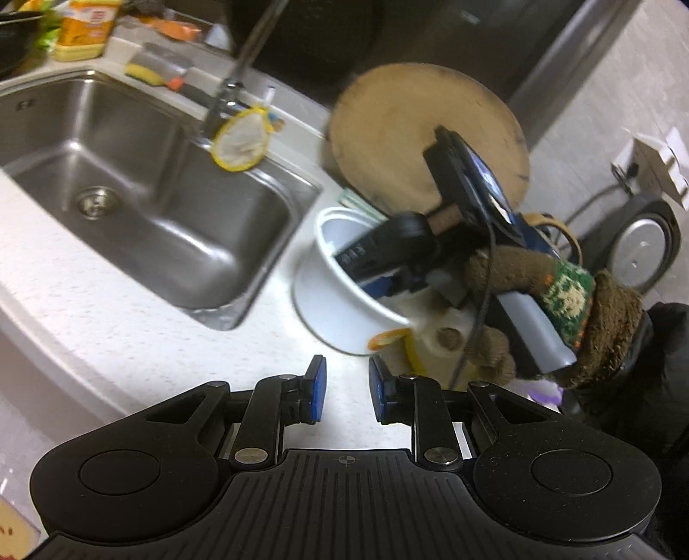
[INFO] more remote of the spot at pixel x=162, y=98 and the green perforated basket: Not visible
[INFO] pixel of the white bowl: x=345, y=319
